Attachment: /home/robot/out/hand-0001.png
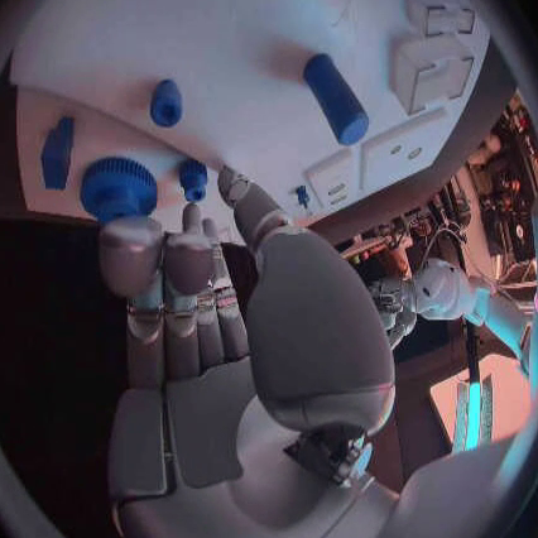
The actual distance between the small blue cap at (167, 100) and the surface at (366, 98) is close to 0.131 m.
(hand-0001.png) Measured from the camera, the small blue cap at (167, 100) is 0.042 m away.
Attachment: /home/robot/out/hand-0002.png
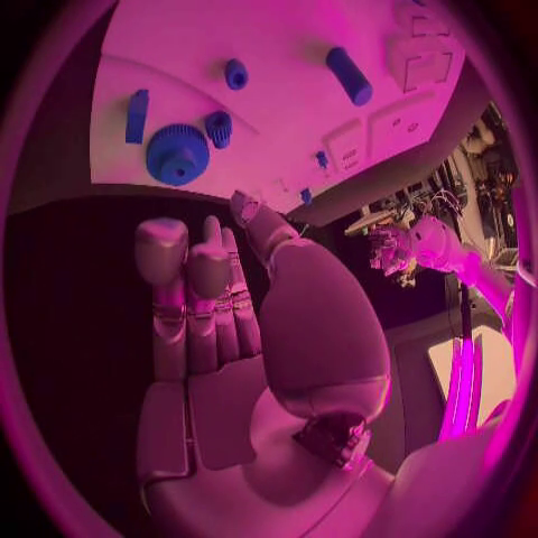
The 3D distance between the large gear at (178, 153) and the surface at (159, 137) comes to 0.020 m.
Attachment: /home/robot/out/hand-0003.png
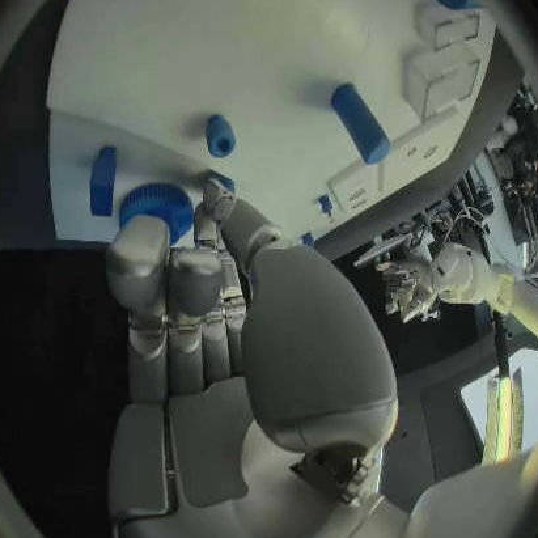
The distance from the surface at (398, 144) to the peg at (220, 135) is 0.182 m.
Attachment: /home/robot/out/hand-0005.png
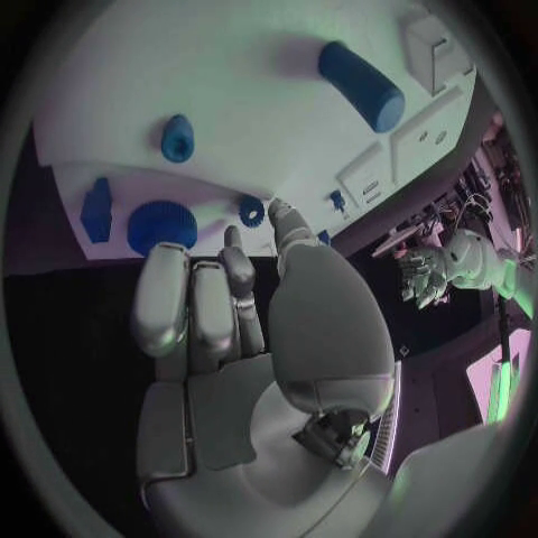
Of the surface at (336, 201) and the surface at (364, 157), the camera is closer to the surface at (364, 157).
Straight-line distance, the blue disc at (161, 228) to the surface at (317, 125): 0.116 m.
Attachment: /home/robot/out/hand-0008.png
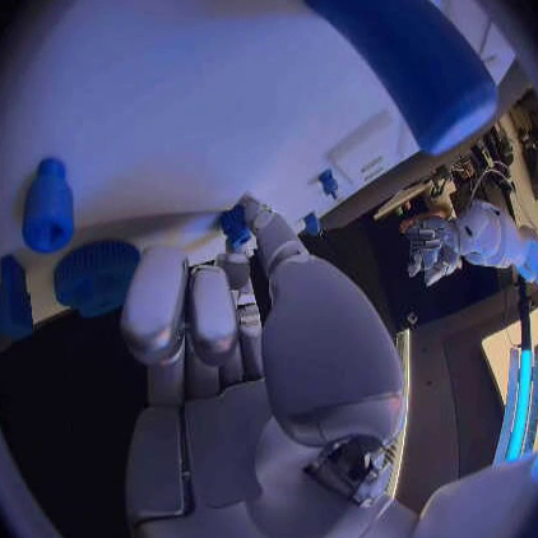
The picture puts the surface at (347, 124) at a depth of 0.082 m.
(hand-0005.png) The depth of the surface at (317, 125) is 0.072 m.
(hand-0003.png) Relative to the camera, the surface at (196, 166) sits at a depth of 0.101 m.
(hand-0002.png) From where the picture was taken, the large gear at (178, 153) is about 0.098 m away.
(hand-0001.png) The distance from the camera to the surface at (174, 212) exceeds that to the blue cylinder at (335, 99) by 0.096 m.
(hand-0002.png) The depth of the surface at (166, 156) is 0.097 m.
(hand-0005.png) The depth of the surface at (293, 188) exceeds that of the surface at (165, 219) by 0.037 m.
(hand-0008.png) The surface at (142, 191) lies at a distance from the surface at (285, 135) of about 0.065 m.
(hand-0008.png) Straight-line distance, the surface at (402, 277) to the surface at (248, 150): 2.853 m.
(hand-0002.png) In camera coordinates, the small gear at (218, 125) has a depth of 0.096 m.
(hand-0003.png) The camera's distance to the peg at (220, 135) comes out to 0.064 m.
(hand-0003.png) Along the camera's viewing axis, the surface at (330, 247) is 0.471 m out.
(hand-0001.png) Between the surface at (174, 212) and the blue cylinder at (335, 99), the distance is 0.156 m.
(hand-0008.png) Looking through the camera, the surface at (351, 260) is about 1.464 m away.
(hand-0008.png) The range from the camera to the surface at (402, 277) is 2.105 m.
